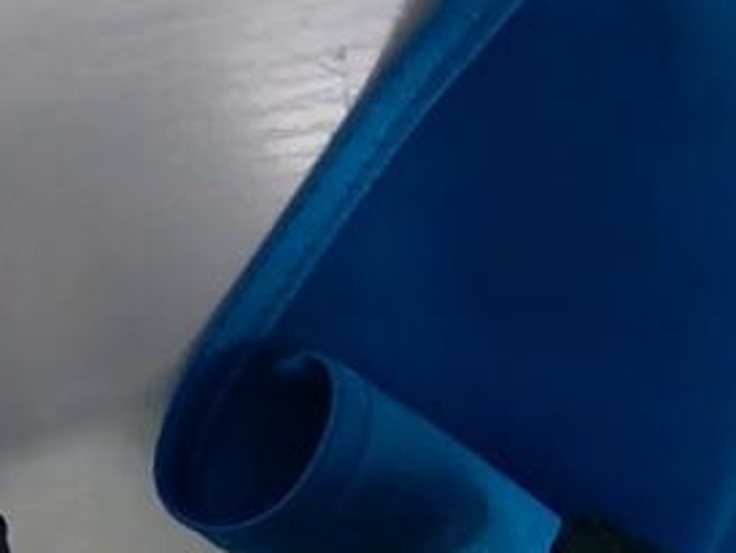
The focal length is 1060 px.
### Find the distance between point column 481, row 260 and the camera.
17.3 cm

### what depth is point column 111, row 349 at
15.3 cm

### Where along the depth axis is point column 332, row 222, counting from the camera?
15.9 cm

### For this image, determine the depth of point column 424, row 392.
17.9 cm

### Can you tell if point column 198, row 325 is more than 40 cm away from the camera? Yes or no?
no

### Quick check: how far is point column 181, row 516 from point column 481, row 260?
6.3 cm

